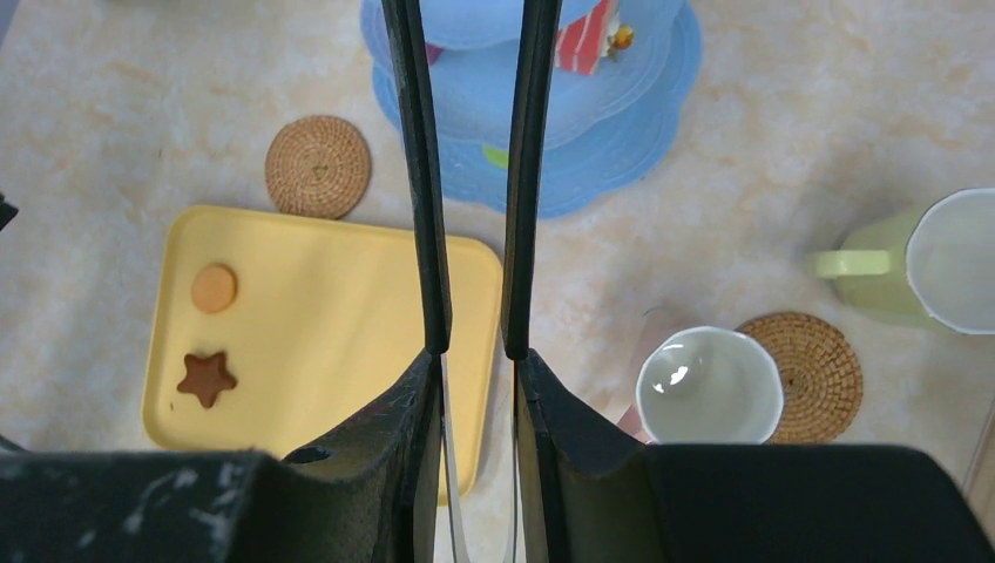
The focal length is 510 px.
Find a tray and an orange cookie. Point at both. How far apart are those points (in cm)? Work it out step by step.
Tray: pixel (319, 334), depth ≈ 44.0 cm
Orange cookie: pixel (216, 286), depth ≈ 44.5 cm
Difference across the image ≈ 10.3 cm
Depth difference = 44.5 − 44.0 = 0.5 cm
Straight-line distance = √(difference across the image² + depth difference²) = √(10.3² + 0.5²) = 10.3 cm
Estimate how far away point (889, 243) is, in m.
0.302
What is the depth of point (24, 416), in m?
0.487
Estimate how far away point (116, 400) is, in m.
0.474
